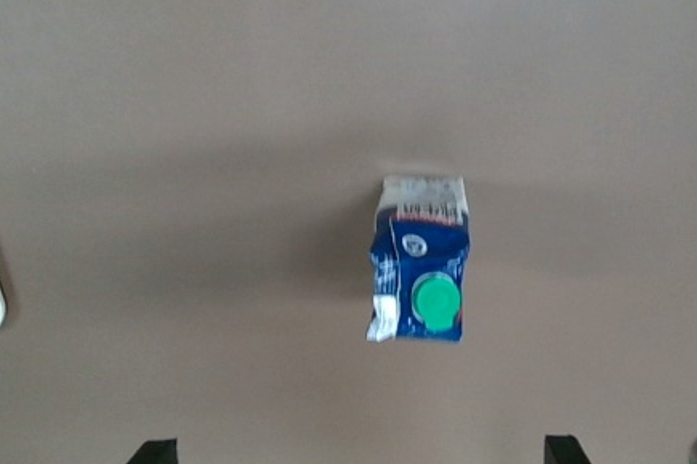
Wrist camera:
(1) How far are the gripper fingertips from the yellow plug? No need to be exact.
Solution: No yellow plug in view
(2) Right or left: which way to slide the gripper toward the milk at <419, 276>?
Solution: Right
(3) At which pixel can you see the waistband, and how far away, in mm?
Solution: Waistband not found
